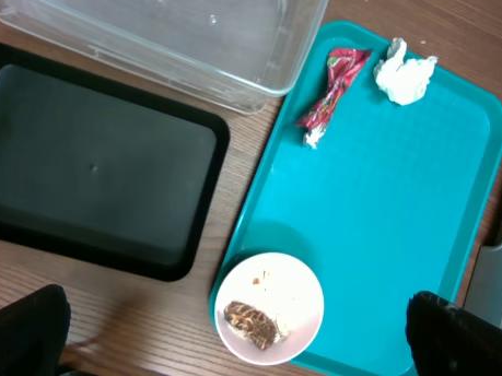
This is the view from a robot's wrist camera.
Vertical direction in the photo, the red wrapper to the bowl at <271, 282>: down.
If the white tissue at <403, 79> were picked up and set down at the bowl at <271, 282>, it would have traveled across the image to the left.
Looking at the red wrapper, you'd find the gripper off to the left in this shot.
